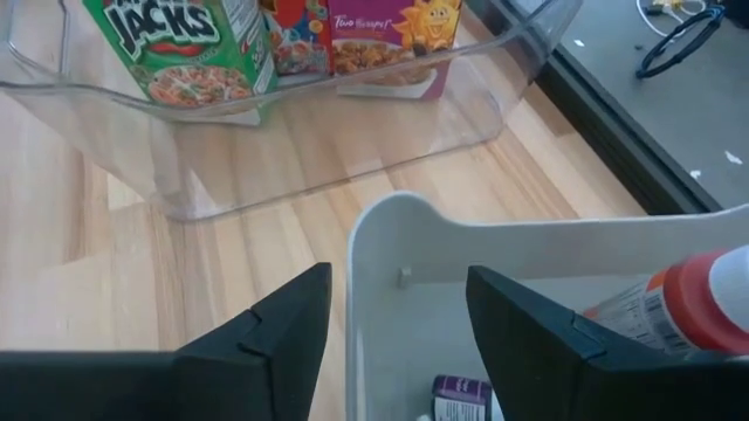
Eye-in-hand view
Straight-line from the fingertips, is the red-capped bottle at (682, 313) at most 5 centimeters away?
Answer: no
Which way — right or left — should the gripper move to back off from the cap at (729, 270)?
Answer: left
